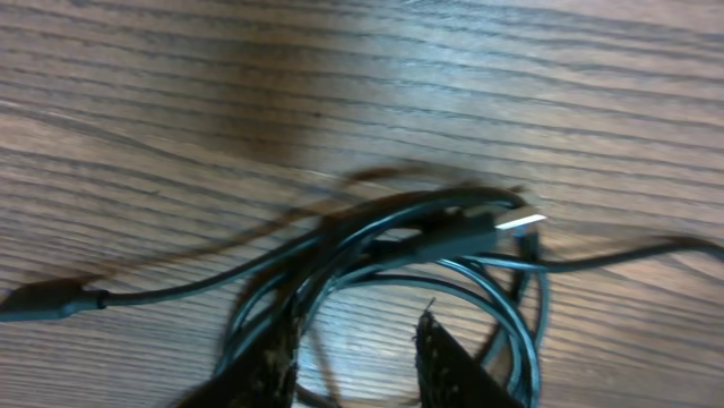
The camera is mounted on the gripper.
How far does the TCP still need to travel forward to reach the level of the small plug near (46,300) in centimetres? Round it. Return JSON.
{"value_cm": 3}
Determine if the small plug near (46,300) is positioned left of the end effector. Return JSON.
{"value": true}
